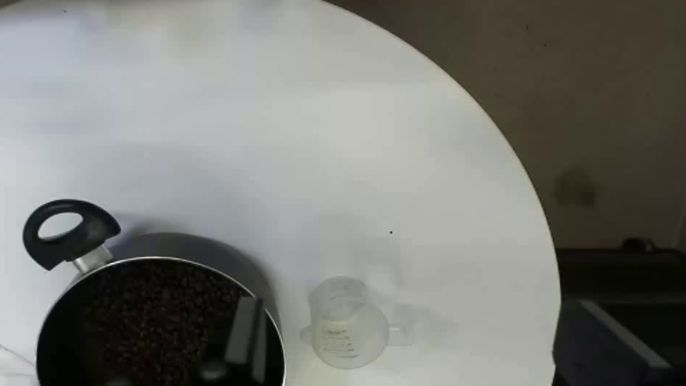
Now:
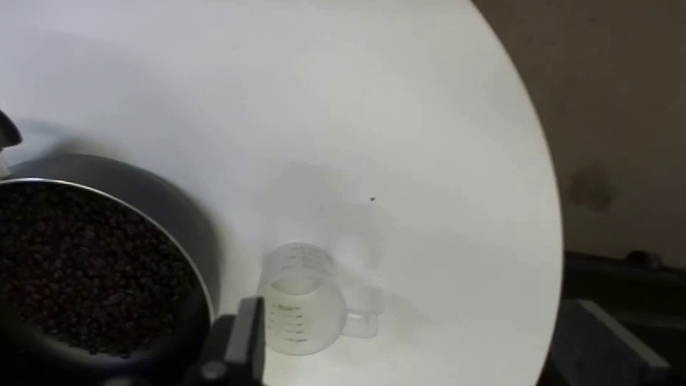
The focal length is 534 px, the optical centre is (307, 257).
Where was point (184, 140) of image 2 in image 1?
[235, 209]
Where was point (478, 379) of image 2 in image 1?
[504, 370]
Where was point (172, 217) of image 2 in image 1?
[236, 271]
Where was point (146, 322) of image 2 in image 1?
hidden
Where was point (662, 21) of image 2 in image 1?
[609, 33]
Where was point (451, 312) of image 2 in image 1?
[471, 316]
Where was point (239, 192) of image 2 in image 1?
[283, 243]
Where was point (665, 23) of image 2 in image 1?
[613, 35]
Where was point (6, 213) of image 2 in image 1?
[99, 290]
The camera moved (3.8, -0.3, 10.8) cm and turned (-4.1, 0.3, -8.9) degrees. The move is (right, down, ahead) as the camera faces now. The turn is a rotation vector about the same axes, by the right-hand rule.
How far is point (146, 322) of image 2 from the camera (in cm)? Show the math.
Match in image 1: hidden, so can't triangulate
Estimated depth ~ 54.3 cm
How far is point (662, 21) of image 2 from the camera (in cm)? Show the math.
Match in image 1: (609, 33)
Lens distortion: small
With the camera's turn undone = (609, 33) rotated by (4.1, -0.3, 8.9) degrees = (649, 39)
Shift in y = 39 - 21 = 18 px
Pixels from centre = 39 - 257 = -218 px
Depth = (focal length * move down - pixels from centre * move ahead) / shift = (534 * (-0.3) - (-218) * 10.8) / 18 = (-160.2 - (-2354.4)) / 18 = 2194.2 / 18 = 121.9 cm
